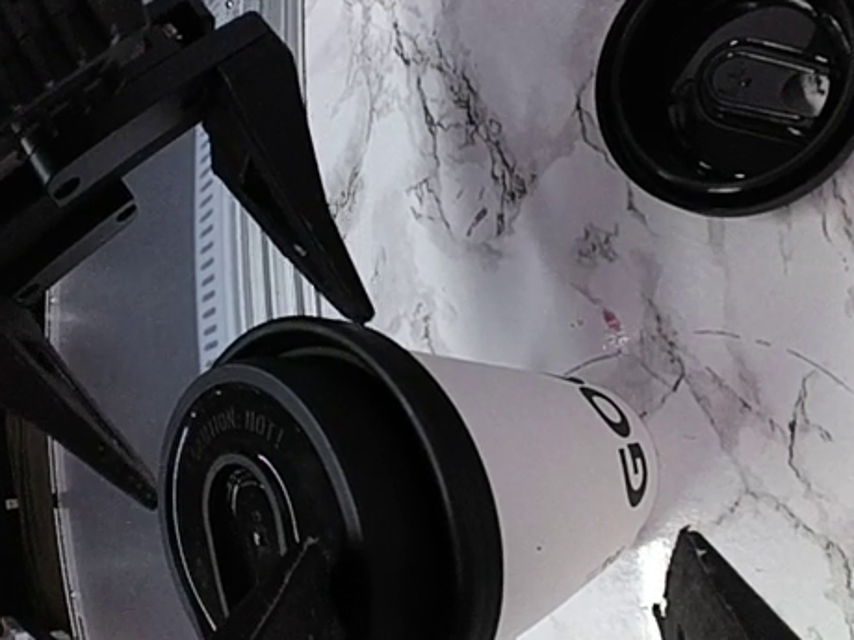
- If the arm picks up the cup and sets it down on the black lid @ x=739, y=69, is its sideways motion in the image rightward?
= yes
- Where would the black lid land, top or bottom, once the image is given a quarter-turn counterclockwise?
= top
- If both were the same real size, which would look smaller in the photo: the cup or the black lid?
= the black lid
- Suppose a radar at the camera lens pinged once. Would the echo off the cup arrive before the echo off the black lid?
= yes
